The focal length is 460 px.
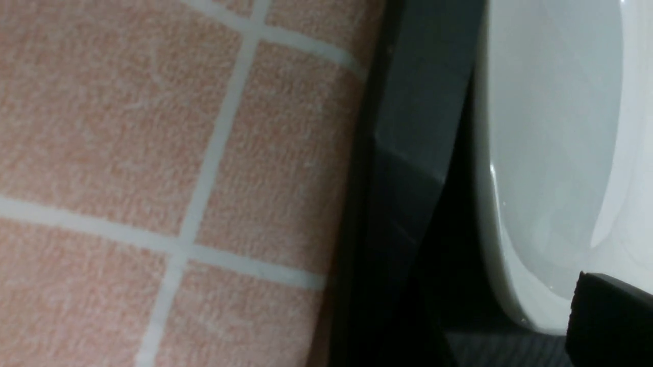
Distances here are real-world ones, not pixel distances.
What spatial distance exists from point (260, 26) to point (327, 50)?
0.018 metres

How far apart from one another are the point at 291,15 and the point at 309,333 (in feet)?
0.235

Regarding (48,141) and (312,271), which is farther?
(312,271)

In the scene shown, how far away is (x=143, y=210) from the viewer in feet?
0.269

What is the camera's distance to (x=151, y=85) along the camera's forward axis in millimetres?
82

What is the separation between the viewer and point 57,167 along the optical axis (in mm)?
72

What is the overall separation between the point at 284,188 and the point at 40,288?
0.158ft

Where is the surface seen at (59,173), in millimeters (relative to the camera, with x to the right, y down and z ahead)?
(-42, -3, 73)

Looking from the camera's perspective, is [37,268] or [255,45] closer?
[37,268]

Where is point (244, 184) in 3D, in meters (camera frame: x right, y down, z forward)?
(-0.017, -0.001, 0.094)

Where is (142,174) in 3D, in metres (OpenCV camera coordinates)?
(-0.033, -0.003, 0.082)

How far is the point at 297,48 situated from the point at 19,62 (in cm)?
5.2

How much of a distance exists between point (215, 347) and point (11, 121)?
5.5cm

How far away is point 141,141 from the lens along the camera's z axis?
81 millimetres

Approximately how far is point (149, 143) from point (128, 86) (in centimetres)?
1.0

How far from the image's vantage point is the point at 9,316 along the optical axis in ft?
0.227

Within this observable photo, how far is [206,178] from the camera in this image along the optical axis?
89mm

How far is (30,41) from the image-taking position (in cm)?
6.9

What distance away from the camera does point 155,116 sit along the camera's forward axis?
3.25 inches

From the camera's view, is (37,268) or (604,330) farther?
(604,330)

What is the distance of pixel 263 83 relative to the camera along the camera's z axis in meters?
0.095
